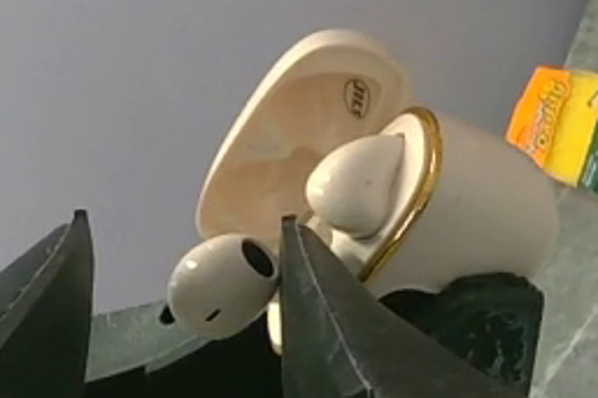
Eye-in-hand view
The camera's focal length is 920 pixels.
Q1. Hey, how wide's the earbud at column 224, row 285? Round it. Don't use digits.
A1. two centimetres

Q2. how far away is the earbud at column 224, row 285 from the lid at column 336, row 87
Round it. Don't use digits.
A2. five centimetres

